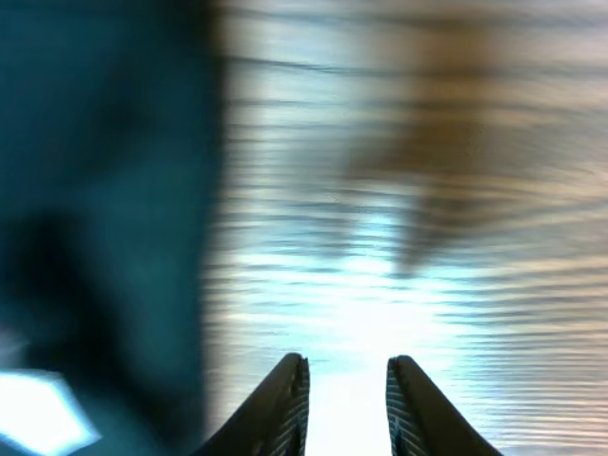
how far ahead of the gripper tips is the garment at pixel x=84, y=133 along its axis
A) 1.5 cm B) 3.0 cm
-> B
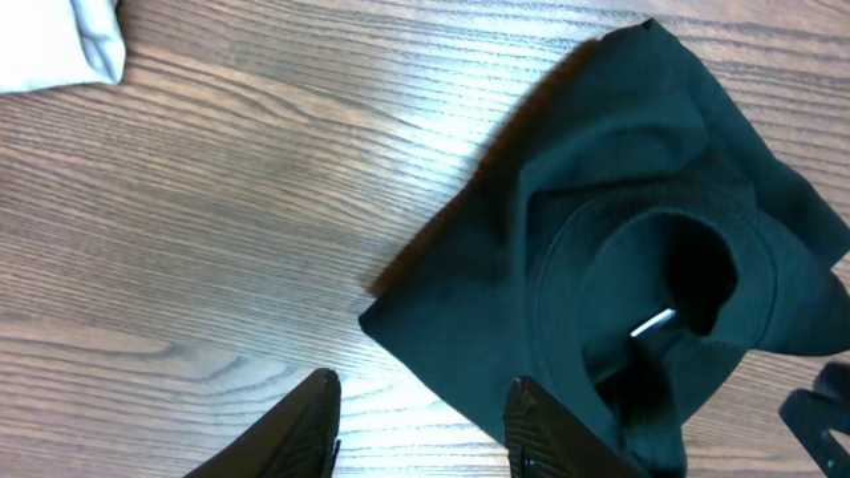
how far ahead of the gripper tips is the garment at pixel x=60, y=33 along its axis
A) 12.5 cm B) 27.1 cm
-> A
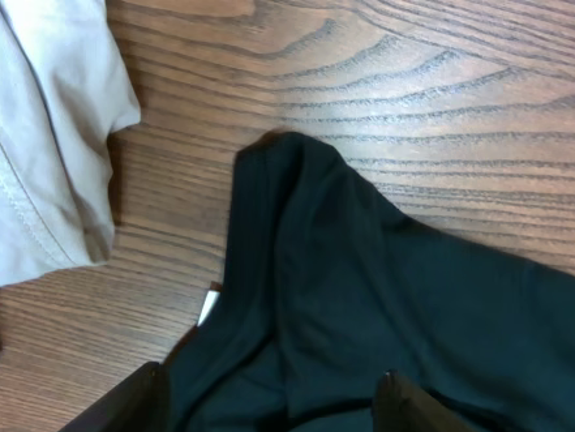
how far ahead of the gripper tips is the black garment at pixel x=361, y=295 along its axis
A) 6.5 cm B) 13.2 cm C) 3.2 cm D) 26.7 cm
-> B
